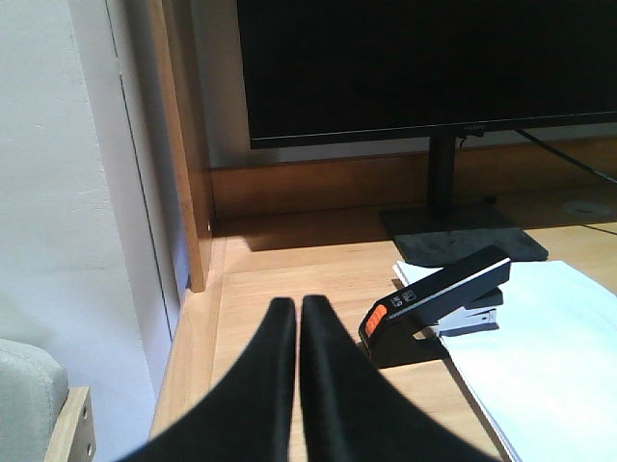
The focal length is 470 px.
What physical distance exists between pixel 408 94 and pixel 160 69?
0.270m

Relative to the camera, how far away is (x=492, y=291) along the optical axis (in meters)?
0.430

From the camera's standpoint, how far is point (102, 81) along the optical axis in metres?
0.497

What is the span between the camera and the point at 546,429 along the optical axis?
1.134 ft

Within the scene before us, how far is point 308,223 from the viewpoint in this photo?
710 millimetres

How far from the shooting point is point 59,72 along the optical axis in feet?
1.460

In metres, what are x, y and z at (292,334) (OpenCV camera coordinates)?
(0.000, 0.024, 0.096)

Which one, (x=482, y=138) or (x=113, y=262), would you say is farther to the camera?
(x=482, y=138)

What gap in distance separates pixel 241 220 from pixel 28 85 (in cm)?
35.5

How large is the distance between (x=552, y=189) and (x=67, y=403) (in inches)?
29.51

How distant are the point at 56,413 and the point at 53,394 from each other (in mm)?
21

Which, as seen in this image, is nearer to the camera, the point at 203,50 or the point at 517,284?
the point at 517,284

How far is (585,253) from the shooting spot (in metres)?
0.585

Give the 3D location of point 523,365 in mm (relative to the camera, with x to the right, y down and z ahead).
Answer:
(197, 128, 406)

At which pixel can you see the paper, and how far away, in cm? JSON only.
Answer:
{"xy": [545, 357], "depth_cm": 41.2}

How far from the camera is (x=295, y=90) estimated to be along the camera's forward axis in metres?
0.531

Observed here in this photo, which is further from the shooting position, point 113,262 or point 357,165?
point 357,165

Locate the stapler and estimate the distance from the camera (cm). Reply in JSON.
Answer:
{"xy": [439, 299], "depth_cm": 41.5}

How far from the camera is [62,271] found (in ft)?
1.706
